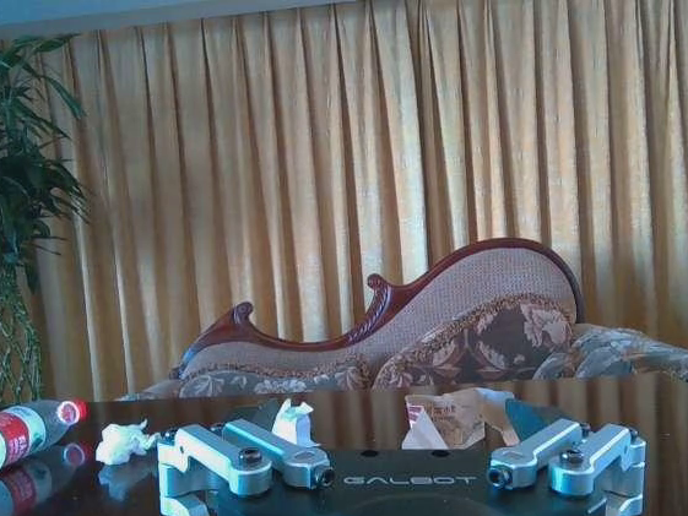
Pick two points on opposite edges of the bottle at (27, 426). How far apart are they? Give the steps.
True span ≈ 5.9 cm
Edge pixels: (18, 406), (39, 450)
Span in pixels = √((39 − 18)² + (450 − 406)²) = 49 px
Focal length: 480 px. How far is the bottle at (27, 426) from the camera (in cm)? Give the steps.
Depth = focal length × true span / span in pixels = 480 × 5.9 / 49 = 57.8 cm
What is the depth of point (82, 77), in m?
2.542
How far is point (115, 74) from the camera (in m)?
2.531
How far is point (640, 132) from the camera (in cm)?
237.8
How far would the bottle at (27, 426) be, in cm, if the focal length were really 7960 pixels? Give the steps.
Depth = focal length × true span / span in pixels = 7960 × 5.9 / 49 = 958.4 cm
